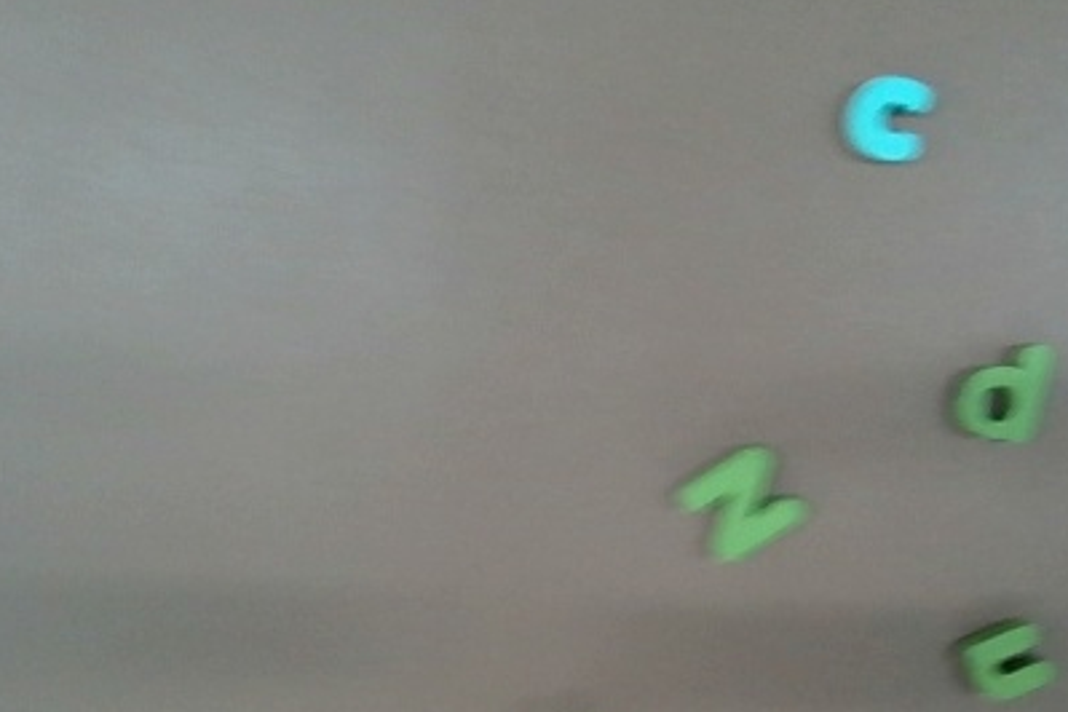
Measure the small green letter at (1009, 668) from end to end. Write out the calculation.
True span ≈ 2.6 cm
Edges: (992, 628), (1021, 695)
Apparent span = sqrt((1021 - 992)^2 + (695 - 628)^2) = 73 px
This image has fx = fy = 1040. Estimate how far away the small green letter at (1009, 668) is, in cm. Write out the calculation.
Depth = focal length * true span / apparent span = 1040 * 2.6 / 73 = 37.0 cm
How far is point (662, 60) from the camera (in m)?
0.322
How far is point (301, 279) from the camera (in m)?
0.335
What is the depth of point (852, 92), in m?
0.324
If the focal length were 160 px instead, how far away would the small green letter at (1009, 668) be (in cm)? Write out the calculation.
Depth = focal length * true span / apparent span = 160 * 2.6 / 73 = 5.7 cm
